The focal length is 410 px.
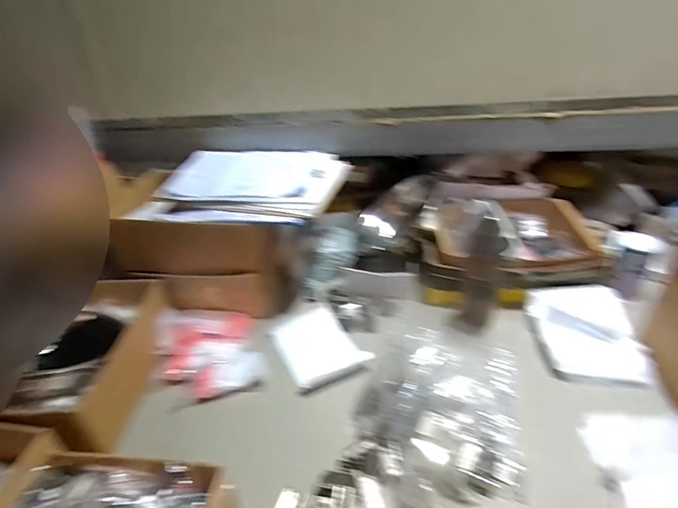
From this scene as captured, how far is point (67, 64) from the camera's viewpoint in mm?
842

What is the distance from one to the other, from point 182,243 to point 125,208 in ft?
0.664

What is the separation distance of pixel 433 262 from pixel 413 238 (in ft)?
0.227

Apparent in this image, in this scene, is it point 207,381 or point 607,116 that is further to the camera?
point 607,116

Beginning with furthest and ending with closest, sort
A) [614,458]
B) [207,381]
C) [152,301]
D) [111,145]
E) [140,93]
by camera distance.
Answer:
[140,93] → [111,145] → [152,301] → [207,381] → [614,458]

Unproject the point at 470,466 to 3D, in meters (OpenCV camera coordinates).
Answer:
(0.181, 0.294, 0.572)

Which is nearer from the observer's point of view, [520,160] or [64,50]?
[64,50]

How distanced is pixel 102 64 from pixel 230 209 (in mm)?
466

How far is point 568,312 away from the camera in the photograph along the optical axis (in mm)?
780

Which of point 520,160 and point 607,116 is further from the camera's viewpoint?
point 520,160

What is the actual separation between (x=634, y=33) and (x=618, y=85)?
9.5 cm

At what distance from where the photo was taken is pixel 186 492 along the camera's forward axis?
49.0 cm

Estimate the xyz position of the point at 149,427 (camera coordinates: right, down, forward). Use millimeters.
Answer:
(-317, 291, 693)

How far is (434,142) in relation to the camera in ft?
3.291

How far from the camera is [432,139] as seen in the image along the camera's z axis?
3.279 feet

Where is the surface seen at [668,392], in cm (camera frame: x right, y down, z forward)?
(51.4, 21.6, 64.7)

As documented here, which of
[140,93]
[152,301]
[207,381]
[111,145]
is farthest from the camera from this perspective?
[140,93]

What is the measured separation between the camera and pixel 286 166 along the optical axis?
2.832 ft

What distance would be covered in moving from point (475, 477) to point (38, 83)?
1023mm

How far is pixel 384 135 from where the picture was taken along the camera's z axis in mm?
978

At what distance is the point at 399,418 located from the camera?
0.594m

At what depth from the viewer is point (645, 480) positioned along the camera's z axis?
20.43 inches
